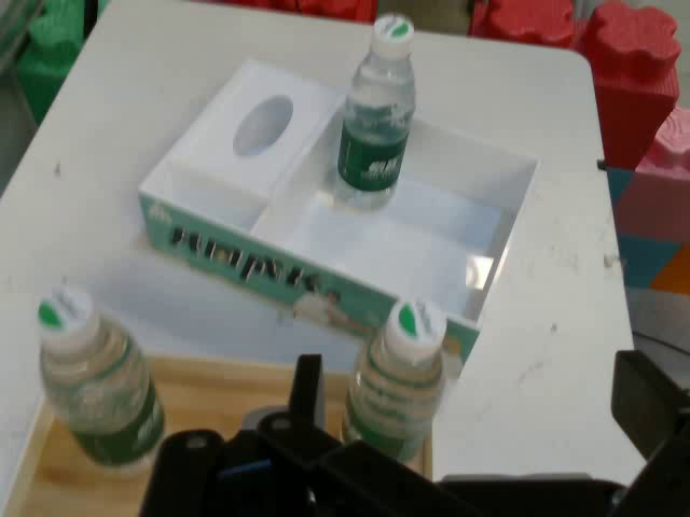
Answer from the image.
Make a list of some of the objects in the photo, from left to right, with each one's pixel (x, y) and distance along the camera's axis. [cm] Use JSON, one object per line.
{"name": "wooden tray", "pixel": [54, 478], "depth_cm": 48.2}
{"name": "clear plastic water bottle", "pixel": [96, 378], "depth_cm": 37.0}
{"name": "white storage box", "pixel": [245, 196], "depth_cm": 55.4}
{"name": "clear plastic water bottle", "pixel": [380, 106], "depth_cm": 53.6}
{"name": "clear plastic water bottle", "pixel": [397, 383], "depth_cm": 37.6}
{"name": "blue toy block", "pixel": [619, 179], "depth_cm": 108.5}
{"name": "red toy block", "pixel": [632, 54], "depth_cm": 90.6}
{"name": "blue toy block", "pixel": [643, 260], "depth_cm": 126.6}
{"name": "pink toy block", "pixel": [654, 204], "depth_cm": 112.6}

